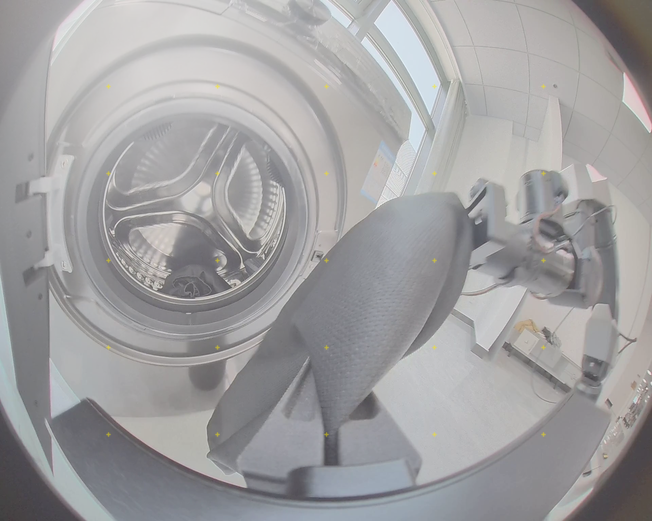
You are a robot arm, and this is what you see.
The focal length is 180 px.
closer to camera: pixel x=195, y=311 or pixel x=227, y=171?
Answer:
pixel x=195, y=311
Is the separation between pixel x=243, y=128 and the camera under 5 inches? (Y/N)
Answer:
N
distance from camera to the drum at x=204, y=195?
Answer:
14.9 inches
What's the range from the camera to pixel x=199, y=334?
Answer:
9.1 inches
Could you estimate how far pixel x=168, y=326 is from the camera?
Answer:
7.8 inches
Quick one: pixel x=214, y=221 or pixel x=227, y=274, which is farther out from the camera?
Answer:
pixel x=227, y=274
